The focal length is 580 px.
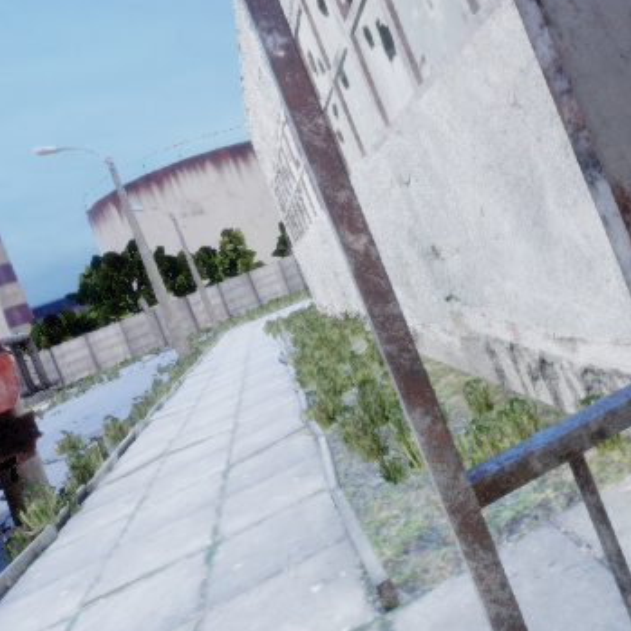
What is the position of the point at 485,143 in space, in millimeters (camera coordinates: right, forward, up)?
(1176, 3750, 1188)

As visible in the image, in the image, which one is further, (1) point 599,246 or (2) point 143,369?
(2) point 143,369

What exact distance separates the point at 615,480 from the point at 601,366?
69cm

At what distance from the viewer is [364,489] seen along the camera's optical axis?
4.68 m

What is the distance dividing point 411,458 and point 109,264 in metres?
52.3

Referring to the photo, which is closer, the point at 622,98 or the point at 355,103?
the point at 622,98

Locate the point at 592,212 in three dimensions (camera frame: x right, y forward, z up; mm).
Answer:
(1495, 2894, 552)

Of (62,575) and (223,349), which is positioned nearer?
(62,575)

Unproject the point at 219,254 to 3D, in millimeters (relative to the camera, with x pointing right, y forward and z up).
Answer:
(-9007, 58416, 6351)

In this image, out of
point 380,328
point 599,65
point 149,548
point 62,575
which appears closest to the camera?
point 599,65

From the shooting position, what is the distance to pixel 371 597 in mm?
3270

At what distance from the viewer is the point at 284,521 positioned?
4.79 m

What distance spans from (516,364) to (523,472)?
367 cm

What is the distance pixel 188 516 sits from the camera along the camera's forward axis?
5.93 meters

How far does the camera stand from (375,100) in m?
5.82

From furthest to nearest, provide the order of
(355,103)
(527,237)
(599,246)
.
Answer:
1. (355,103)
2. (527,237)
3. (599,246)

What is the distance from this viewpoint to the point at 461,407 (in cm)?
544

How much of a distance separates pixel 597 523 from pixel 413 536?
228 centimetres

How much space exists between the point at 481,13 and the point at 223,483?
518 cm

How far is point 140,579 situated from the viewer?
499 cm

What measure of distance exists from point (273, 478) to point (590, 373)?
3.31 meters

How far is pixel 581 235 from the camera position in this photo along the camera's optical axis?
122 inches

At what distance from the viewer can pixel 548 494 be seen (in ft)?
11.0
